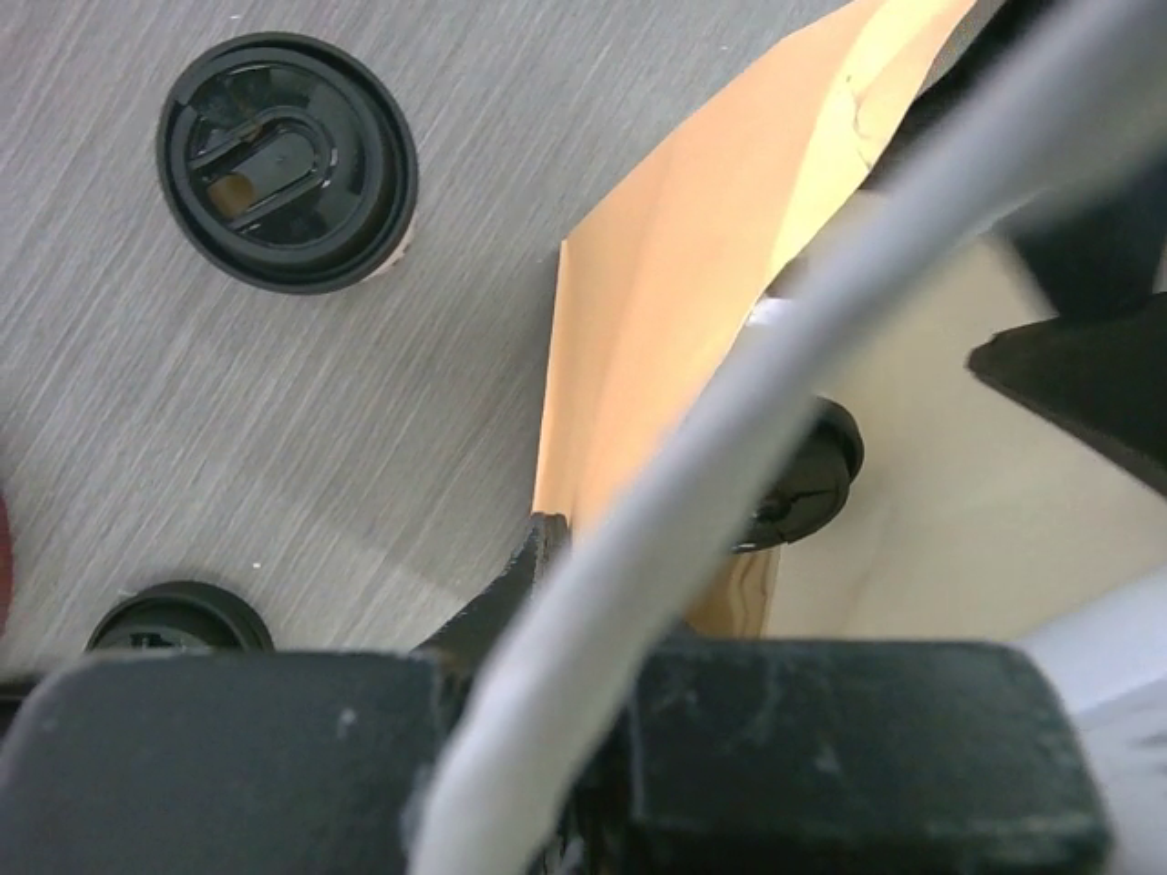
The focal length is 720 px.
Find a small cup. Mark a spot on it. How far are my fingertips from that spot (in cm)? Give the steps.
Where the fingertips would meet: pixel (569, 529), depth ≈ 14.9 cm
Small cup: pixel (285, 144), depth ≈ 24.1 cm
Ahead = object depth - fingertip depth = 24.1 - 14.9 = 9.2 cm
Right of the fingertips ≈ -9.8 cm
Down from the fingertips ≈ -11.9 cm
Total distance = √(ahead² + right² + down²) = √(9.2² + (-9.8)² + (-11.9)²) = 18.0 cm
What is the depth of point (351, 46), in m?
0.35
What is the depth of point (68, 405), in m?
0.36
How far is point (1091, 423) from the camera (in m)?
0.15
